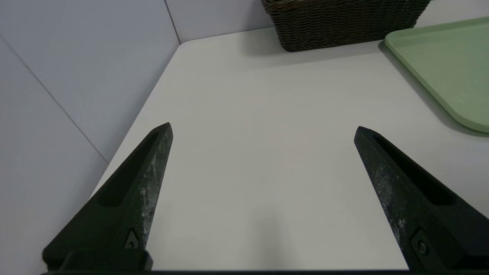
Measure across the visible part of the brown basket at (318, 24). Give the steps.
Physical span ≈ 24.2 cm
Opposite edges: (275, 25), (413, 25)
Apparent span = 413 − 275 = 138 px
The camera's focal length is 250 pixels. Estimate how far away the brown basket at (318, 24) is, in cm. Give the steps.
Depth = focal length × physical span ÷ apparent span = 250 × 24.2 ÷ 138 = 43.8 cm
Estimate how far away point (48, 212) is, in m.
0.261
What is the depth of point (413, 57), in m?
0.381
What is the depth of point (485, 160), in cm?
23.2
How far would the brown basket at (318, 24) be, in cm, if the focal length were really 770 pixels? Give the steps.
Depth = focal length × physical span ÷ apparent span = 770 × 24.2 ÷ 138 = 135.0 cm
